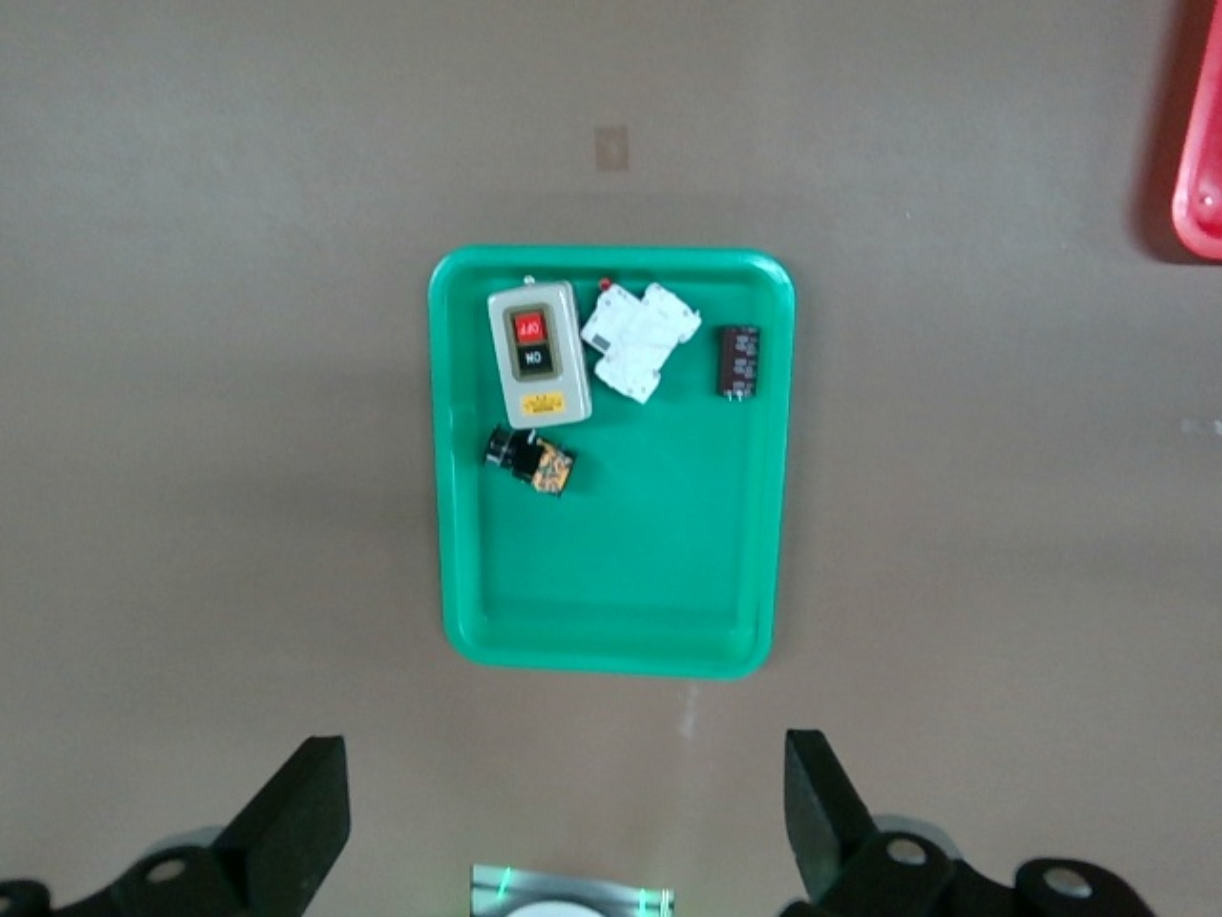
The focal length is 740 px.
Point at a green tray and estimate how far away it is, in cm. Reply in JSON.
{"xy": [611, 629], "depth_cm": 62.0}
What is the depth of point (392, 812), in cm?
69.4
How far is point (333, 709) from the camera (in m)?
0.670
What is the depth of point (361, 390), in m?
0.590
